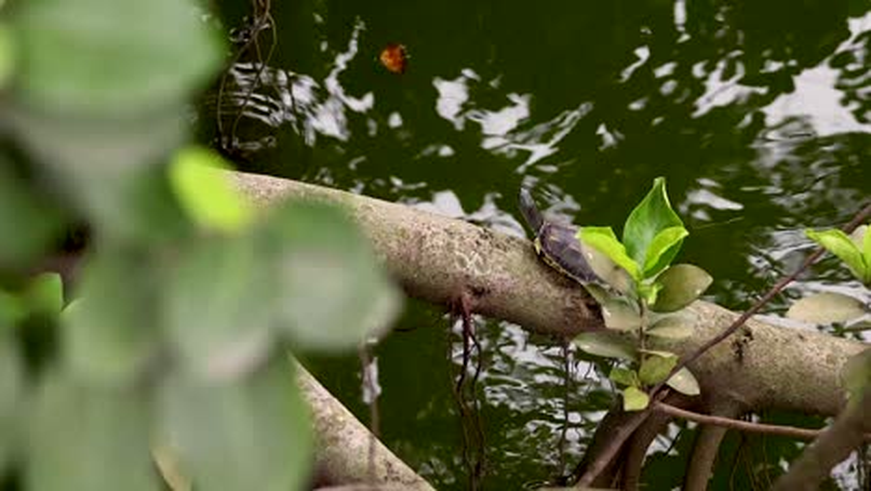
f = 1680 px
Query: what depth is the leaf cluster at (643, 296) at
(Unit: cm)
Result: The depth is 273.9 cm.
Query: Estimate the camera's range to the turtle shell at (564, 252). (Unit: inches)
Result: Approximately 119.5 in.
